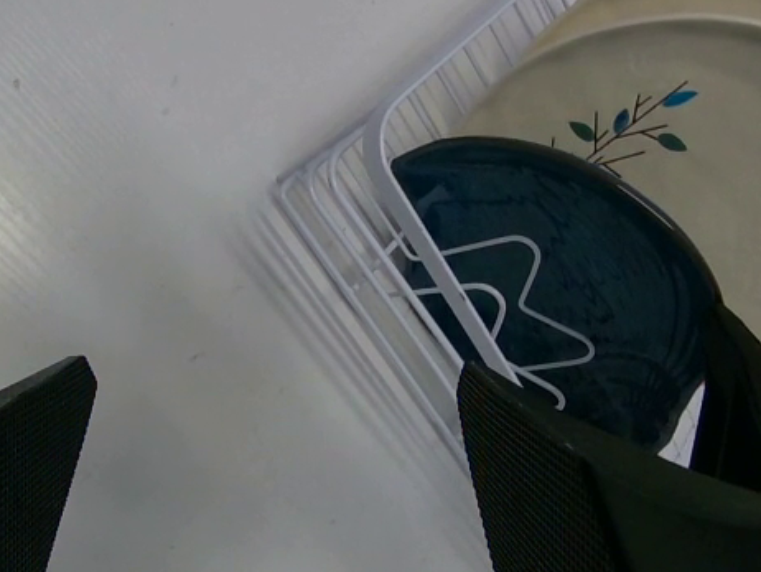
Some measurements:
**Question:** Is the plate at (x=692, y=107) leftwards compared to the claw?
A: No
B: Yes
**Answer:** A

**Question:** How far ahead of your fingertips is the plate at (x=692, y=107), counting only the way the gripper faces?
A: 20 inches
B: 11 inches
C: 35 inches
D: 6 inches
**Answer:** D

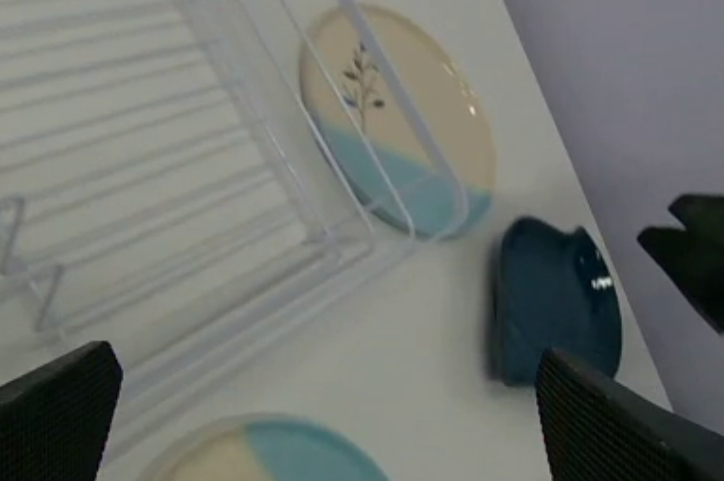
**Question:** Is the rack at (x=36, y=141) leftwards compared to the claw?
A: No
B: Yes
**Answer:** B

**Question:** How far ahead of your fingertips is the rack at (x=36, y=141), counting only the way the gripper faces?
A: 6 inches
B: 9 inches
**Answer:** B

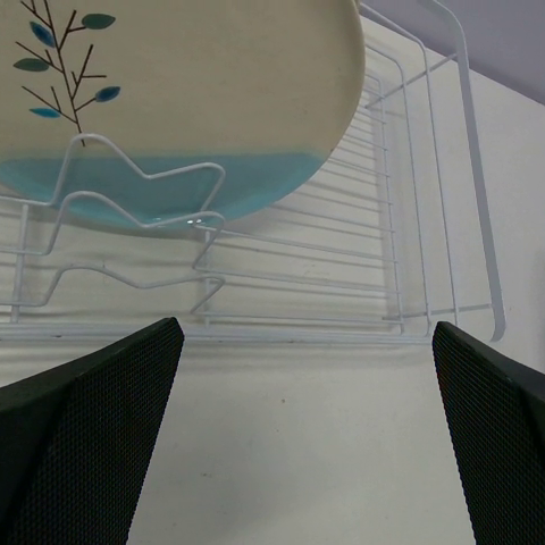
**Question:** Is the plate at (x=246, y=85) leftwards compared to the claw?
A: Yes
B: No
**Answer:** A

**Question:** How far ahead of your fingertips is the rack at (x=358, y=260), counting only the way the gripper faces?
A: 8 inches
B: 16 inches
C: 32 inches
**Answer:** A

